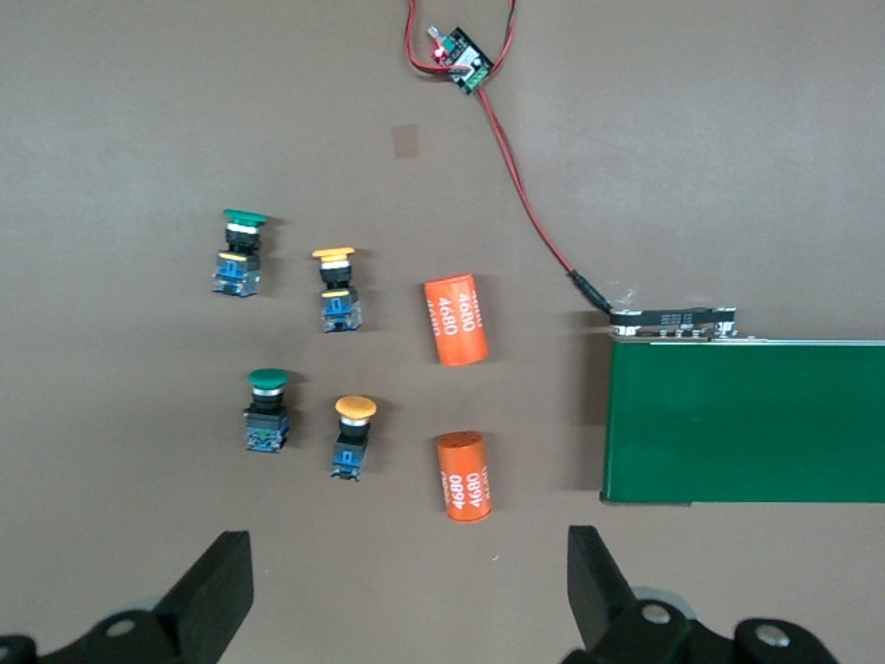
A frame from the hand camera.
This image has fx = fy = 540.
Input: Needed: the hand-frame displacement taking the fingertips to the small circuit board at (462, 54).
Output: Right 2.4 cm, up 28.7 cm, forward 33.9 cm
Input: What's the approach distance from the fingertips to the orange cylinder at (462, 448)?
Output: 34.2 cm
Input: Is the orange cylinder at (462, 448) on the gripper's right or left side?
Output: Right
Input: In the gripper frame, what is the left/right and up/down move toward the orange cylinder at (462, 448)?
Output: Right 2.5 cm, down 7.4 cm
